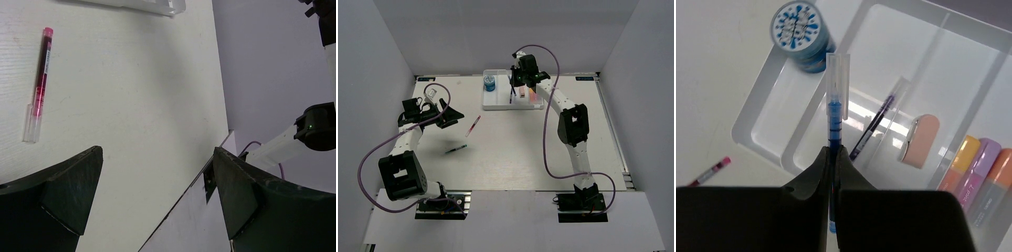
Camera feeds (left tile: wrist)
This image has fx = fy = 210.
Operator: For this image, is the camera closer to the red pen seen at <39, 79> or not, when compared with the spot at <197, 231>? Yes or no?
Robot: Yes
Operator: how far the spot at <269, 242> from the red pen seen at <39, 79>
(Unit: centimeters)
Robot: Close to 27.2 centimeters.
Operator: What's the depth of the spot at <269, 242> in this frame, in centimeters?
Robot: Around 7.2 centimeters.
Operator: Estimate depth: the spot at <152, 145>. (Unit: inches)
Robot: The camera is 17.4 inches from the spot at <152, 145>.
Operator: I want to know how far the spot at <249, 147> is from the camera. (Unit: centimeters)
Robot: Close to 95.1 centimeters.
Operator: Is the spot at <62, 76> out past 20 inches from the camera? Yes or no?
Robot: No
